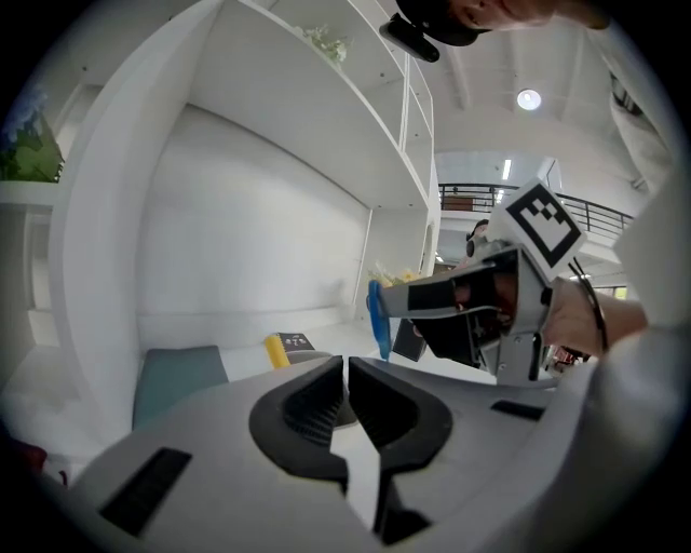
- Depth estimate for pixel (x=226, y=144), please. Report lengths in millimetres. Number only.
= 245
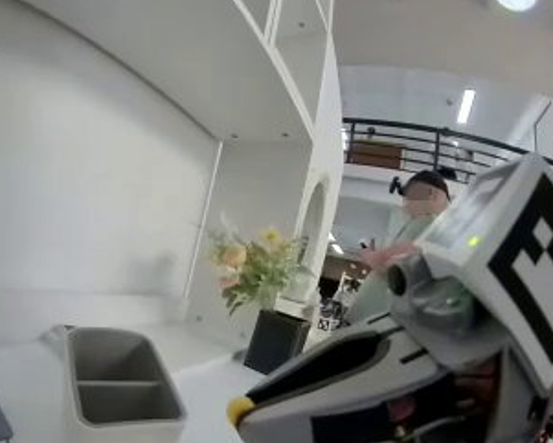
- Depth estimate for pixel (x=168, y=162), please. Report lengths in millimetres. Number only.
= 595
